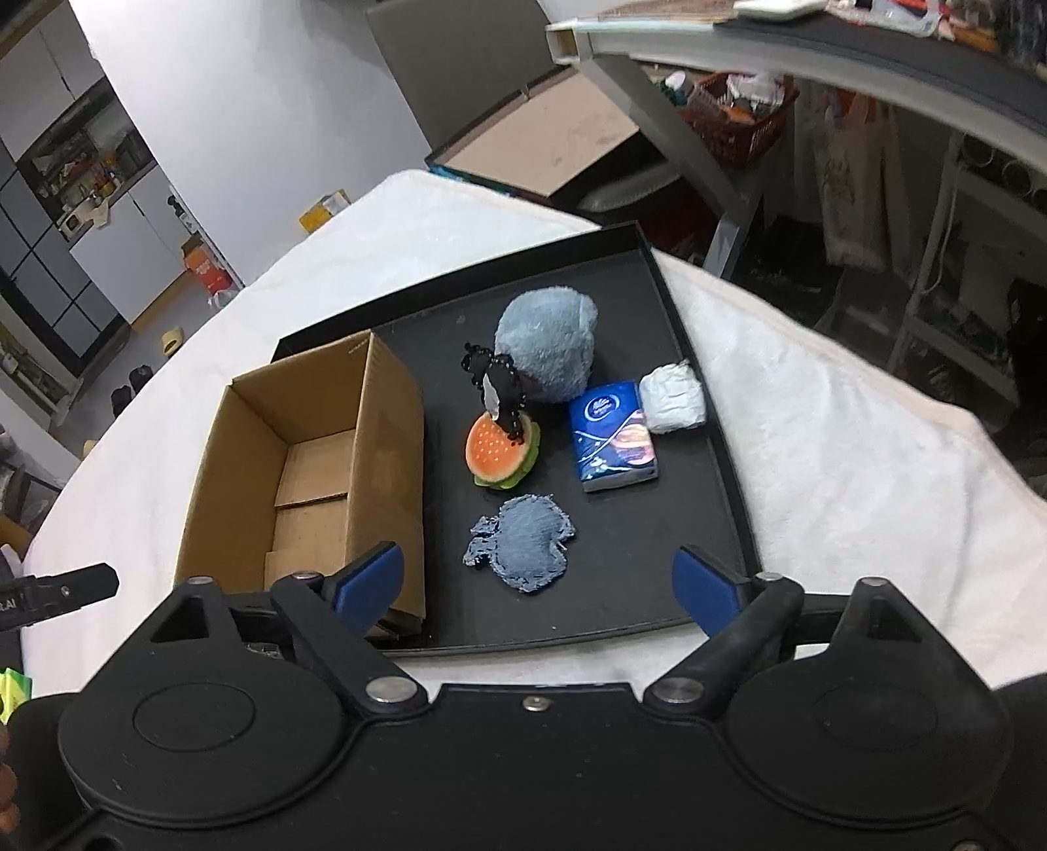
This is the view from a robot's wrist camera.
Query: If only the left half of the picture were kept, would the brown cardboard box at pixel (311,468) be cropped out?
Result: No.
Query: Of left or right, which half of the picture lacks the brown cardboard box at pixel (311,468)?
Result: Right.
Query: Stitching this image onto the left end of a panorama, would the white bed cover at pixel (863,476) sit nearer the stitch line than the far edge?
Result: Yes.
